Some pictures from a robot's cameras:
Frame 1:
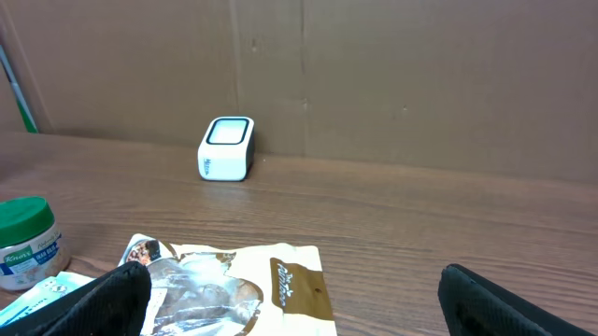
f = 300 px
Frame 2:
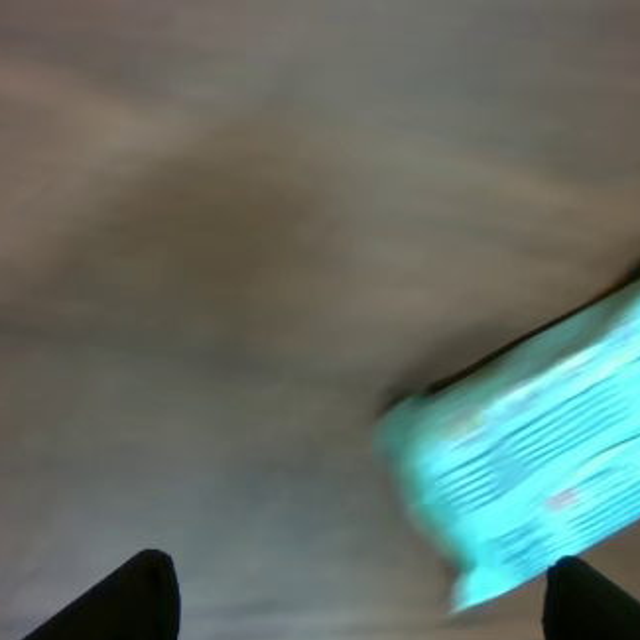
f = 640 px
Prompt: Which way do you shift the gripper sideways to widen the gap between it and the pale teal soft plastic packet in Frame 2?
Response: left

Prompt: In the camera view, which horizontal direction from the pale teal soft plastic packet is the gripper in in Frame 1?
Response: right

